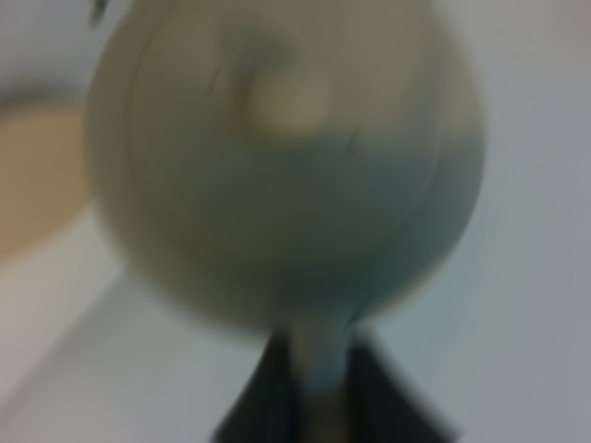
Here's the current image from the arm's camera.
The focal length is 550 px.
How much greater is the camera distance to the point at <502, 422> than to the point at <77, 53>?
18.5 centimeters.
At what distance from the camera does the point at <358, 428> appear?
9.6 centimeters.
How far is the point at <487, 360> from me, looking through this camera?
38.5 centimeters.
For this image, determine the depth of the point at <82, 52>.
20.8 centimeters.
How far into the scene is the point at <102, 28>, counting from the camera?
20.6 centimeters.
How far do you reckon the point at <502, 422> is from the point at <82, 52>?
35.3 centimeters.
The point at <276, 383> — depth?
9.5 centimeters.
